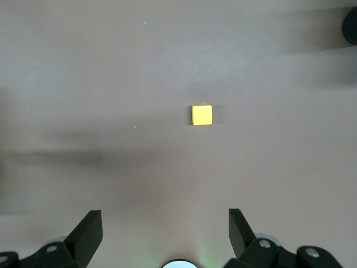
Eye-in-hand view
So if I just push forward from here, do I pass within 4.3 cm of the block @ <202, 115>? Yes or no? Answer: No.
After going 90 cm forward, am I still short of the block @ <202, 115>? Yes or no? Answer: No.
